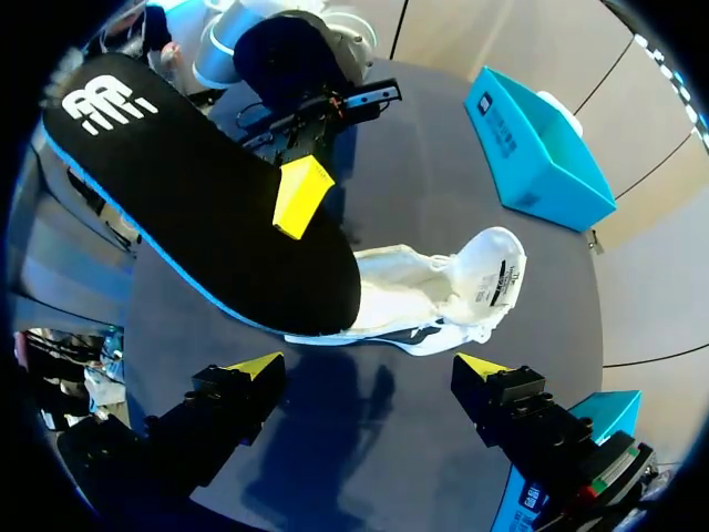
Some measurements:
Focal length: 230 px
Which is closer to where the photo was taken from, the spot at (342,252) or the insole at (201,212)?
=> That's the insole at (201,212).
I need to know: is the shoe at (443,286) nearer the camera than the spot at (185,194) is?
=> No
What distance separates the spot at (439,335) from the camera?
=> About 0.235 metres.
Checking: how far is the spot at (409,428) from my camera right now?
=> The spot at (409,428) sits about 0.244 metres away.
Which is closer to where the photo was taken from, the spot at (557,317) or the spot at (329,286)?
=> The spot at (329,286), I think.
